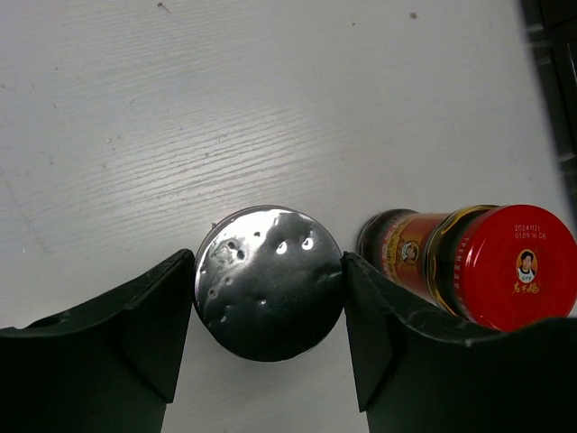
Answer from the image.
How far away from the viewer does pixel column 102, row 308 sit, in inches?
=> 3.3
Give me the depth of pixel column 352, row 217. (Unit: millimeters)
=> 292
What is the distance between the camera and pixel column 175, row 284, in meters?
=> 0.119
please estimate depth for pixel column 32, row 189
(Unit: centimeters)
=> 24.9
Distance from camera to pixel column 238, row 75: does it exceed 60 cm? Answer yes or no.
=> No
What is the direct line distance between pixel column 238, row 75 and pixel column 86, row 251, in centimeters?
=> 17.4
